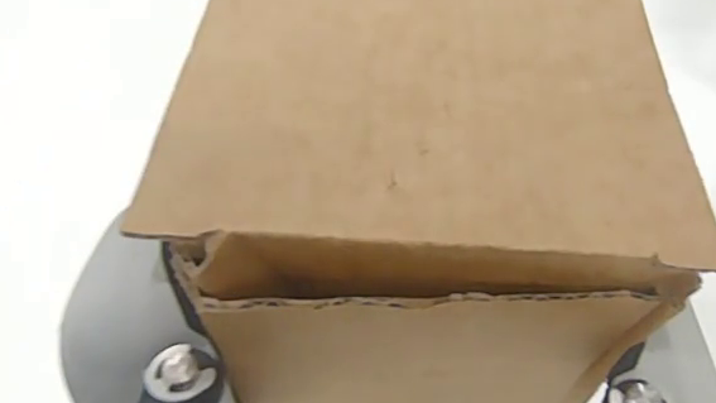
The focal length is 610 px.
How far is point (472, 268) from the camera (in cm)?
8.3
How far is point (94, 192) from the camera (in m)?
0.265
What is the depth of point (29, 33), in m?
0.316
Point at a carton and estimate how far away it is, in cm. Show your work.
Position in the image: (423, 185)
Opposite edges: (144, 167), (711, 208)
Apparent size = √((711 - 144)² + (208 - 167)²) = 568 px
Physical size ≈ 8.0 cm
Distance = focal length × physical size / apparent size = 610 × 8.0 / 568 = 8.6 cm
